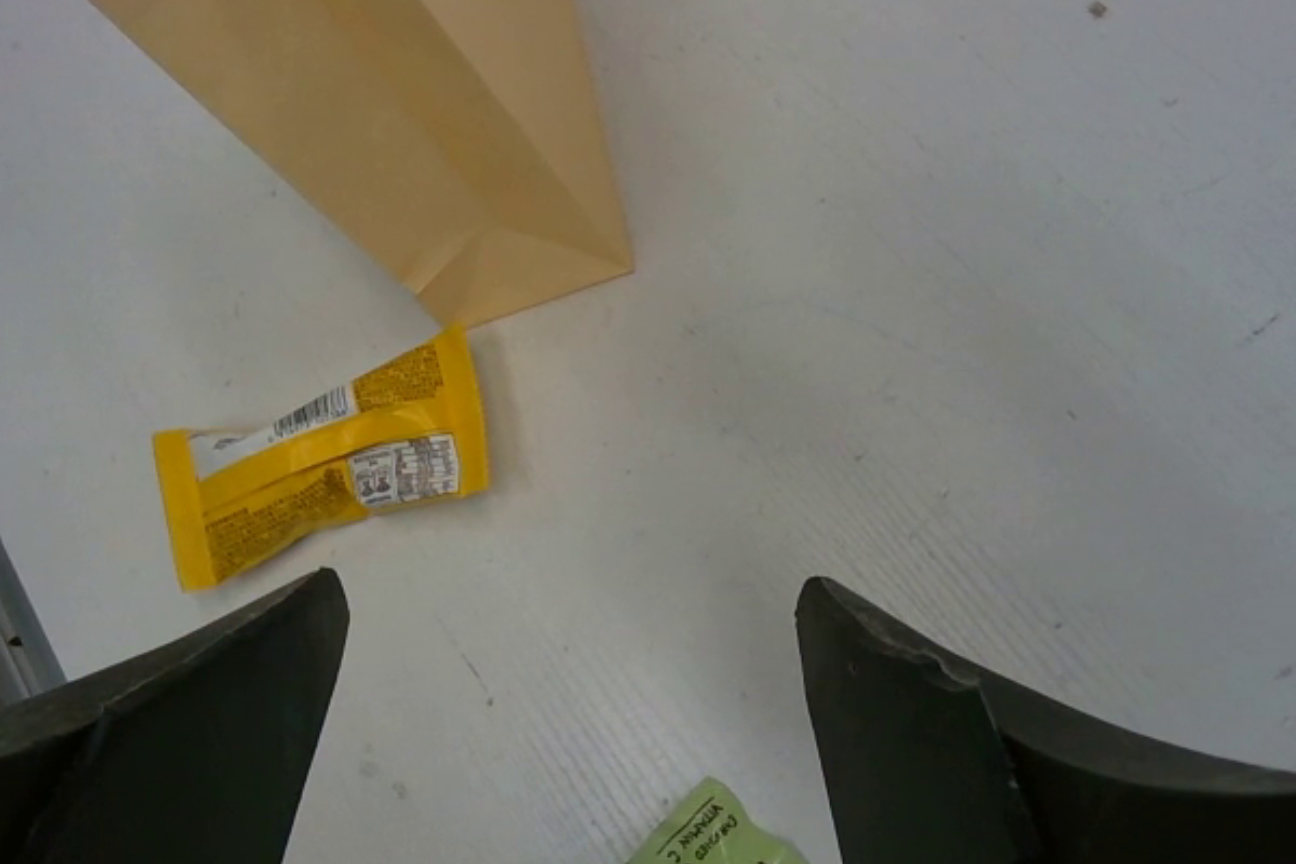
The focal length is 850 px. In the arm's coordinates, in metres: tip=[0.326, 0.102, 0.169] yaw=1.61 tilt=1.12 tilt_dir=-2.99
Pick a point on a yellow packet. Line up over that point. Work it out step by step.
Yellow packet: pixel (392, 441)
Where the gripper would land: (694, 645)
Error right in the picture ~ -0.107 m
Error up in the picture ~ 0.074 m
Picture right, in the arm's axes = (cos(yaw), sin(yaw)) = (cos(1.61), sin(1.61)) = (-0.039, 0.999)
Picture up, in the arm's axes = (-sin(yaw), cos(yaw)) = (-0.999, -0.039)
Move = error right * picture right + error up * picture up = -0.107 * (-0.039, 0.999) + 0.074 * (-0.999, -0.039) = (-0.070, -0.110) m
Target = tip + move = (0.326, 0.102) + (-0.070, -0.110) = (0.256, -0.008) m
Length of the move = sqrt((-0.070)**2 + (-0.110)**2) = 0.130 m
Lined up before the move (within 0.02 m)? 0.130 >= 0.02, so no
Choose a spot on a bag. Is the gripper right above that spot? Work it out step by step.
Bag: pixel (420, 100)
Where the gripper would land: (694, 645)
Error right in the picture ~ -0.057 m
Error up in the picture ~ 0.145 m
Picture right, in the arm's axes = (cos(yaw), sin(yaw)) = (cos(1.61), sin(1.61)) = (-0.039, 0.999)
Picture up, in the arm's axes = (-sin(yaw), cos(yaw)) = (-0.999, -0.039)
Move = error right * picture right + error up * picture up = -0.057 * (-0.039, 0.999) + 0.145 * (-0.999, -0.039) = (-0.143, -0.063) m
Target = tip + move = (0.326, 0.102) + (-0.143, -0.063) = (0.183, 0.039) m
Length of the move = sqrt((-0.143)**2 + (-0.063)**2) = 0.156 m
Lined up (within 0.02 m)? 0.156 >= 0.02, so no
